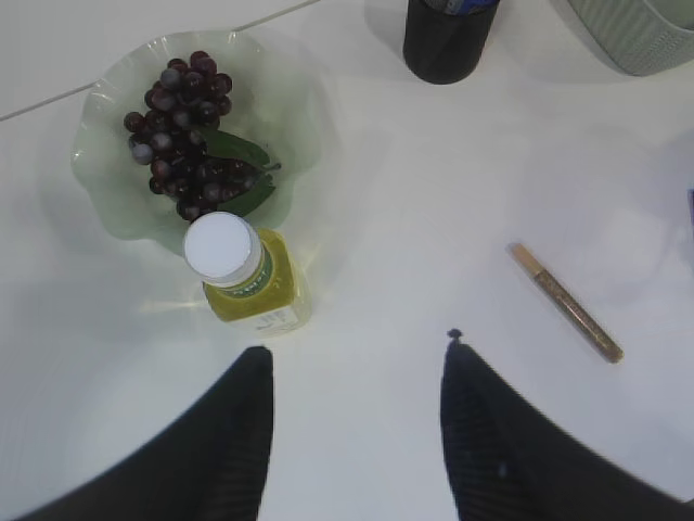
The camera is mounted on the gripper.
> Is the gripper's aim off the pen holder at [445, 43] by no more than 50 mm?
no
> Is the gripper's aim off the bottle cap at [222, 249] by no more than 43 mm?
no
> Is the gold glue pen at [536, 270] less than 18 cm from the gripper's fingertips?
no
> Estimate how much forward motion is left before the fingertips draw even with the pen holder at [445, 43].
41.9 cm
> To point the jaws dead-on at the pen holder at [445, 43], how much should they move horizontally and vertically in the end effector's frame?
8.4 cm right, 6.6 cm up
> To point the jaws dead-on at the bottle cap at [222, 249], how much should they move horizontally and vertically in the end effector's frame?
7.2 cm left, 3.6 cm down
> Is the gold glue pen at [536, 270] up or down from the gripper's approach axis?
down
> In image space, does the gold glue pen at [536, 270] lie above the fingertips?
yes
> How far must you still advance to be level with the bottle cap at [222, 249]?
17.3 cm
